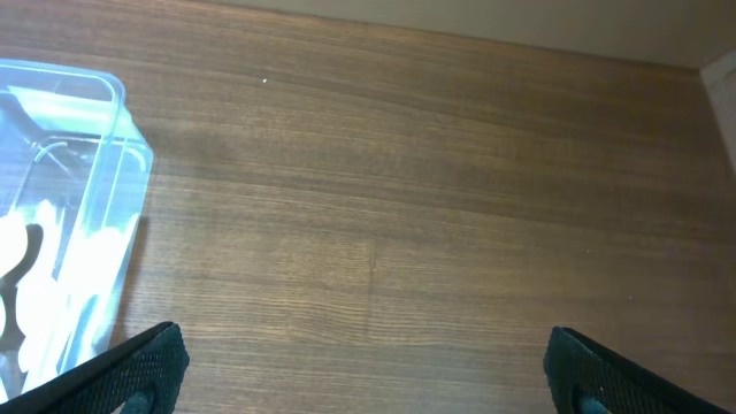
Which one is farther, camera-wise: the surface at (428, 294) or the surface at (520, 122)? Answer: The surface at (520, 122).
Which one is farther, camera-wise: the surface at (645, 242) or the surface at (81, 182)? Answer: The surface at (645, 242).
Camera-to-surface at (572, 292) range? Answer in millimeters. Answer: ~397 mm.
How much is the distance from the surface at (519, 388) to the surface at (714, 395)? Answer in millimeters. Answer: ~215 mm.
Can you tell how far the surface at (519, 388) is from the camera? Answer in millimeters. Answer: ~355 mm.
